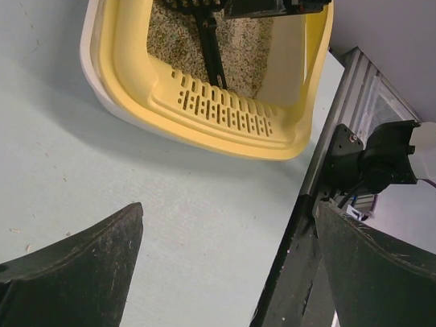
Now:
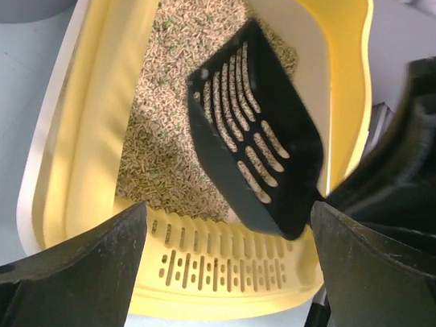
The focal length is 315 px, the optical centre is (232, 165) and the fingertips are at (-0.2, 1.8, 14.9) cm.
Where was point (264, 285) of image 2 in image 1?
[255, 130]
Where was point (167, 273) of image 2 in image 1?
[184, 102]
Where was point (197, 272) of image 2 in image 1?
[205, 108]
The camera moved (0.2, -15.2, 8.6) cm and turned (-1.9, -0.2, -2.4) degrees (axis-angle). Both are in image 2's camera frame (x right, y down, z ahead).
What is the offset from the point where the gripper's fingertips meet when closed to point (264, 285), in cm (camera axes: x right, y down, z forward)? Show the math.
In image 1: (255, 130)
Lens distortion: small
Without the rotation = (255, 130) rotated by (1.9, 0.2, 2.4) degrees = (258, 120)
Parallax in y = 120 - 285 = -165 px
Pixels from centre = 120 - 165 = -45 px
Depth = (focal length * move down - pixels from centre * move ahead) / parallax = (315 * (-15.2) - (-45) * 8.6) / (-165) = (-4788 - (-387)) / (-165) = -4401 / (-165) = 26.7 cm
Right of the camera = (x - centre x) * depth / focal length = (264 - 232) * 26.7 / 315 = 2.7 cm
Down from the camera = (y - centre y) * depth / focal length = (285 - 165) * 26.7 / 315 = 10.2 cm
Offset = (right, down, depth) - fingertips = (2.7, 10.2, 26.7) - (-0.2, 1.8, 14.9) = (2.9, 8.4, 11.8) cm
Between the fingers? no
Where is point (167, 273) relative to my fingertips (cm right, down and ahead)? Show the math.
In image 1: (184, 102)
Lens distortion: small
Without the rotation = (184, 102) rotated by (1.9, 0.2, 2.4) degrees = (188, 89)
Parallax in y = 89 - 273 = -184 px
Pixels from centre = 89 - 165 = -76 px
Depth = (focal length * move down - pixels from centre * move ahead) / parallax = (315 * (-15.2) - (-76) * 8.6) / (-184) = (-4788 - (-653.6)) / (-184) = -4134.4 / (-184) = 22.5 cm
Right of the camera = (x - centre x) * depth / focal length = (167 - 232) * 22.5 / 315 = -4.6 cm
Down from the camera = (y - centre y) * depth / focal length = (273 - 165) * 22.5 / 315 = 7.7 cm
Offset = (right, down, depth) - fingertips = (-4.6, 7.7, 22.5) - (-0.2, 1.8, 14.9) = (-4.4, 5.9, 7.6) cm
Between the fingers? no
